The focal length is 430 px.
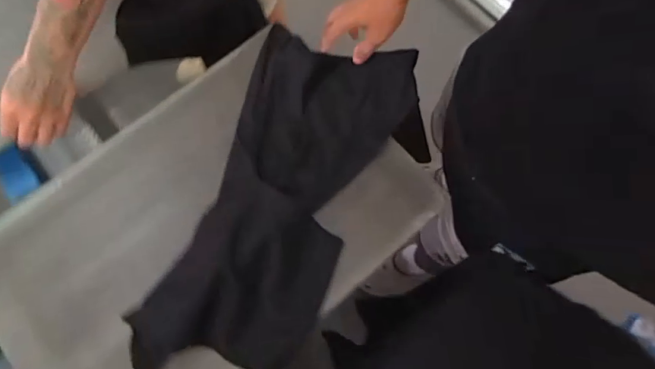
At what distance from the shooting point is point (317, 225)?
0.61 meters

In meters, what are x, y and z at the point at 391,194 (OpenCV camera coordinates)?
(0.093, 0.014, 0.638)

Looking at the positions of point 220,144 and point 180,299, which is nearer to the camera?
point 180,299

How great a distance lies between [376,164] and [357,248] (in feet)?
0.42

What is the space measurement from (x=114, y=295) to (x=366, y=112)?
1.483 ft

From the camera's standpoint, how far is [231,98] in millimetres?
690

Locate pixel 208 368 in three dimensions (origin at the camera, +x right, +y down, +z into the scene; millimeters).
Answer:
(-155, 238, 542)

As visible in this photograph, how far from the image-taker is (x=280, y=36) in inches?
26.44

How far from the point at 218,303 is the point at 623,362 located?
511 millimetres

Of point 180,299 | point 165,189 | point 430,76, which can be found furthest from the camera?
point 430,76

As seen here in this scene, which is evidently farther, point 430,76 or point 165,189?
point 430,76

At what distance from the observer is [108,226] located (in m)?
0.59

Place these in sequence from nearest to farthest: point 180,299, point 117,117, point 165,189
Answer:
point 180,299 → point 165,189 → point 117,117

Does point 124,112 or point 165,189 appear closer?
point 165,189

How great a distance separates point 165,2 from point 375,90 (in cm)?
37.5

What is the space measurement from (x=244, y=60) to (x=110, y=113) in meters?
1.02

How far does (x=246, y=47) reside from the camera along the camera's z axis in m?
0.70

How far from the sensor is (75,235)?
581 mm

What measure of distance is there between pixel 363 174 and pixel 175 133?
30.0 centimetres

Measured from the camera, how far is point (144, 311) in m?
0.53

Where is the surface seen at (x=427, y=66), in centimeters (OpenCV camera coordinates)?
(44.6, -53.2, 196.2)

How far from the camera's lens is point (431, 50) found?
1.95 meters

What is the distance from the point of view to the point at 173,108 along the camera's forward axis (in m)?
0.66
